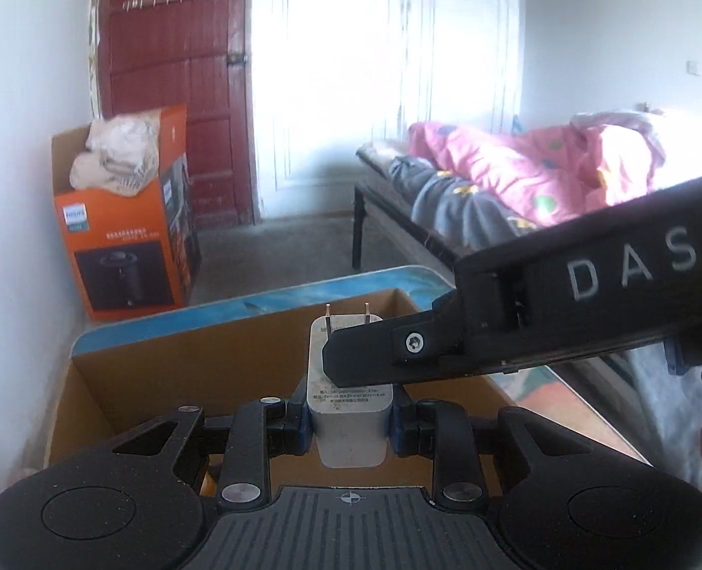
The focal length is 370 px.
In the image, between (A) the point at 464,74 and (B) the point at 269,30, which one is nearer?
(B) the point at 269,30

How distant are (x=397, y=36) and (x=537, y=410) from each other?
1902mm

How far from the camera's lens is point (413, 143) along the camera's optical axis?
1.00 meters

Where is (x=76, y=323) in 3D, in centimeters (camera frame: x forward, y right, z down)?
(112.4, -102.9, 13.7)

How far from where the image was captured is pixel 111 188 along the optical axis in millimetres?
949

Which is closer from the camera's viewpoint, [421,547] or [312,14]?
[421,547]

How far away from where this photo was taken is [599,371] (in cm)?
38.9

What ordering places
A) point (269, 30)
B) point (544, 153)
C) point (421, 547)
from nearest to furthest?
point (421, 547) → point (544, 153) → point (269, 30)

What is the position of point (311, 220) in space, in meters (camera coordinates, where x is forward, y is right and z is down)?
(1.954, -0.209, -0.343)

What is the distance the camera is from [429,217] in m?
0.77

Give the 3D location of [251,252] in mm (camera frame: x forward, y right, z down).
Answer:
(1641, -445, -147)

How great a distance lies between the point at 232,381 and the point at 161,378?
64 mm

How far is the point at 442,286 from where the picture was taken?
0.55 meters

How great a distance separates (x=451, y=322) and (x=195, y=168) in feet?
6.18

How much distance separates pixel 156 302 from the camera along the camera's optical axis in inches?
46.98

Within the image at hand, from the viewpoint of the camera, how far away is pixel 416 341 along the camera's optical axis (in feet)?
0.30

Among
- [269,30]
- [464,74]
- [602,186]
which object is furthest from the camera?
[464,74]

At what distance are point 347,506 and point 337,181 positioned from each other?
1974 mm

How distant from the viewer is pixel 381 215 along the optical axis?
121.8cm

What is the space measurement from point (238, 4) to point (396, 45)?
0.82 metres

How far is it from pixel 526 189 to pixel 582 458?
767 mm

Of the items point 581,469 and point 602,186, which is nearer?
point 581,469

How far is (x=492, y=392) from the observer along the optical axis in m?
0.24
